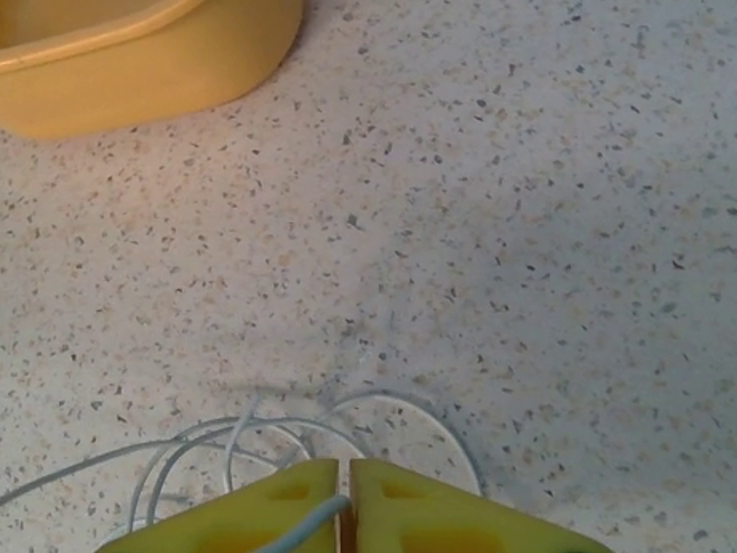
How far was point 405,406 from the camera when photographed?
0.622 feet

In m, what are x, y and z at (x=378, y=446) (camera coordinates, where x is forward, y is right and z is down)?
(0.188, 0.003, 0.051)

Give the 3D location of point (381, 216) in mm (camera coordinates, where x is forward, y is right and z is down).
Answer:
(209, 4, -20)

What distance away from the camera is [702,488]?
0.165 metres

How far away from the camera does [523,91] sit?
209mm

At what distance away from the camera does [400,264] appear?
20.2 cm

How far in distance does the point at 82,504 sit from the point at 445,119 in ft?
0.585

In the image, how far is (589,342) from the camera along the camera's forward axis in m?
0.182

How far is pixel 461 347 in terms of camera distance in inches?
7.50

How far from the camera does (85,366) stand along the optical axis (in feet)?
0.722

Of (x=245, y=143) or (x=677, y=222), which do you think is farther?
(x=245, y=143)

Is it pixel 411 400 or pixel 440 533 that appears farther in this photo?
pixel 411 400

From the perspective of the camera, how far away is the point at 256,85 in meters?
0.228

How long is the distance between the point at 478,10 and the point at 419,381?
13.3cm

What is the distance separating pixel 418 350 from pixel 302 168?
0.255 ft

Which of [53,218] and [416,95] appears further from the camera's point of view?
[53,218]

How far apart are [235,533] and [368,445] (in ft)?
0.396
